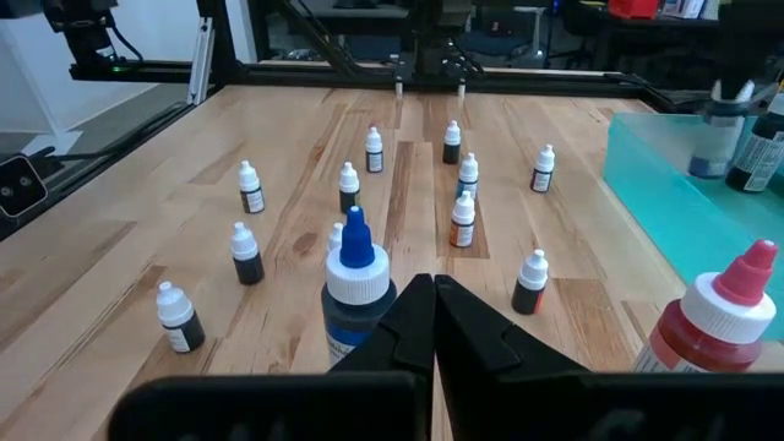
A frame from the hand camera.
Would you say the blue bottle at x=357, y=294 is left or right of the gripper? I'm going with left.
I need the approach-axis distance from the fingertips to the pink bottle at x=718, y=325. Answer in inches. 1.4 inches in the pointing direction.
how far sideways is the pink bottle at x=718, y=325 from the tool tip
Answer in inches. Approximately 4.5 inches to the right.
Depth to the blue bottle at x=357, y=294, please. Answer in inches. The camera is 6.6 inches from the blue bottle at x=357, y=294.
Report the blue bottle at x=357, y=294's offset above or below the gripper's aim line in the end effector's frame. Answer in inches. 1.2 inches down in the wrist view.
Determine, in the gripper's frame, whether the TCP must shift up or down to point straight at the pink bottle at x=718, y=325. To aim directly at the pink bottle at x=718, y=325, the end effector must shift, in its own frame, down.
